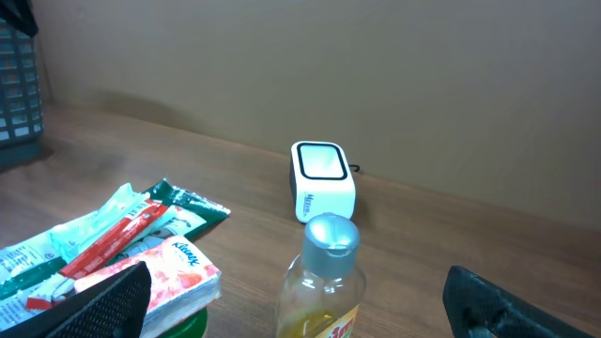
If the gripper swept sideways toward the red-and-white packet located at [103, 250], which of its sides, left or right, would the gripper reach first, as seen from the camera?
right
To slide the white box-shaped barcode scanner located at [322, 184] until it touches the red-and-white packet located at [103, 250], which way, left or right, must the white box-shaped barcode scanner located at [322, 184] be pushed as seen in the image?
left
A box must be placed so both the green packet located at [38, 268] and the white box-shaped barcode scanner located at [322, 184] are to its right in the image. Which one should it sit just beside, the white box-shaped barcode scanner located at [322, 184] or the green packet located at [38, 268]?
the green packet
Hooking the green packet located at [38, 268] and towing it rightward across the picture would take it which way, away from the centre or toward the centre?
toward the centre
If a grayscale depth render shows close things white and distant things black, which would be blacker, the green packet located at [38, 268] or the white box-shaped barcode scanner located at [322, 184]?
the white box-shaped barcode scanner
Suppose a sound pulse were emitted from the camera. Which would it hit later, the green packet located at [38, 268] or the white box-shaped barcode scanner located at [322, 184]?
the white box-shaped barcode scanner
